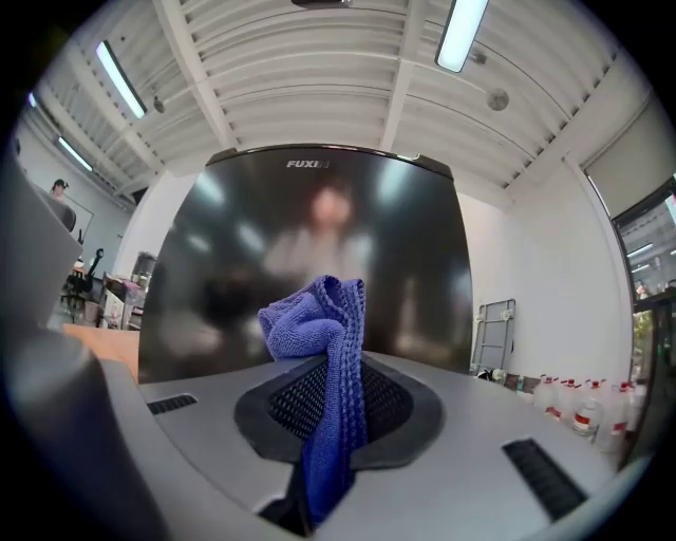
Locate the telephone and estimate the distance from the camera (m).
can't see any telephone
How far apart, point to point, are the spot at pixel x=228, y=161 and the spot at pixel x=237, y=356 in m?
0.27
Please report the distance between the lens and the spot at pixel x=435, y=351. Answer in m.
0.12
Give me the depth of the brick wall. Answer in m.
brick wall not visible
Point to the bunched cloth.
x=322, y=339
